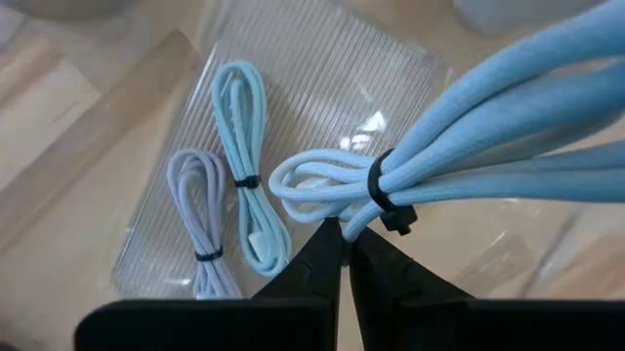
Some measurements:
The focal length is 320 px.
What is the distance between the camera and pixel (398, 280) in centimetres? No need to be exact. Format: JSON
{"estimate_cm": 7}

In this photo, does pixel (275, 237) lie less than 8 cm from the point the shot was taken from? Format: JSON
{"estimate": false}

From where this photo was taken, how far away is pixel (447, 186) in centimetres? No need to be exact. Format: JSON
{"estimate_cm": 7}

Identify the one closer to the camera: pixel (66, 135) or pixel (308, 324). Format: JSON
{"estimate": "pixel (308, 324)"}

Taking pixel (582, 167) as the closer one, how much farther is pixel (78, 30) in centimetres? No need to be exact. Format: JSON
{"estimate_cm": 9}

